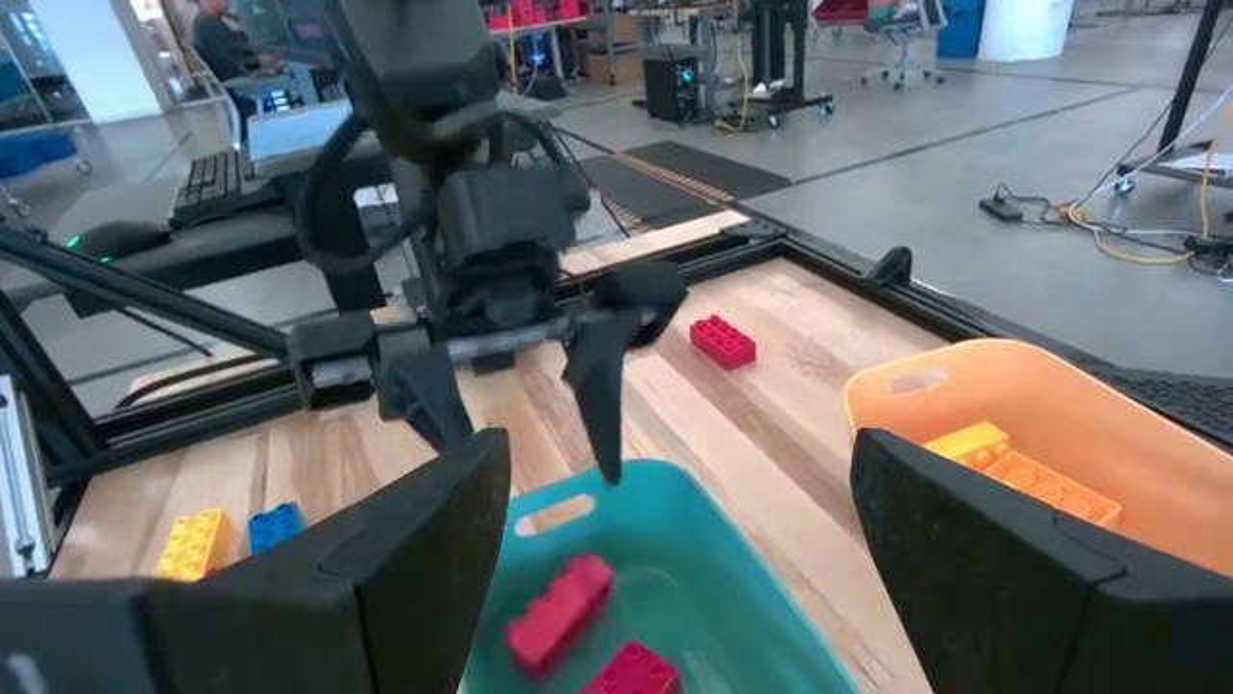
- real length of the red block located at (x=542, y=635): 2.7 inches
- camera-to-yellow brick located at (x=195, y=552) distance: 16.1 inches
- which nearer the blue bin located at (x=956, y=47) vs the blue block located at (x=276, y=523): the blue block
- the red block located at (x=542, y=635) est. width: 1.1 inches
- the red block located at (x=542, y=635) distance from lens: 12.6 inches
